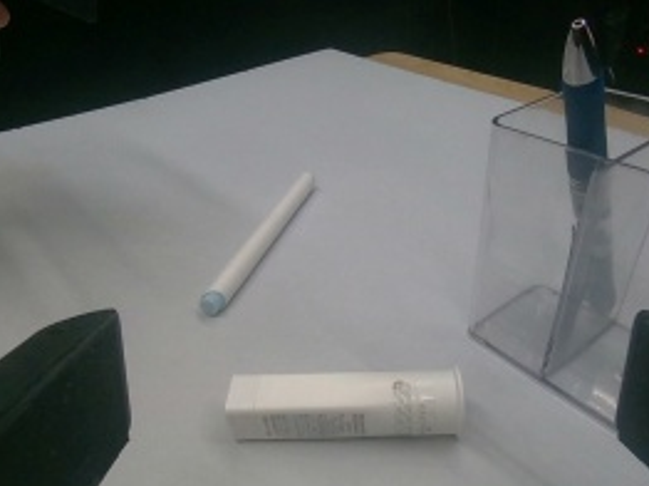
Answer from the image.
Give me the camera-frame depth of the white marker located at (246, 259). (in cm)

roughly 29.8 cm

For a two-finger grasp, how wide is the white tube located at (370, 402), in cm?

roughly 2.3 cm

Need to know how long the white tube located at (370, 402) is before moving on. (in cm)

roughly 8.6 cm

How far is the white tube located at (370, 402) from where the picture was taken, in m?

roughly 0.196 m

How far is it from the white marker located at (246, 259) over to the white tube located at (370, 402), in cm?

roughly 13.1 cm

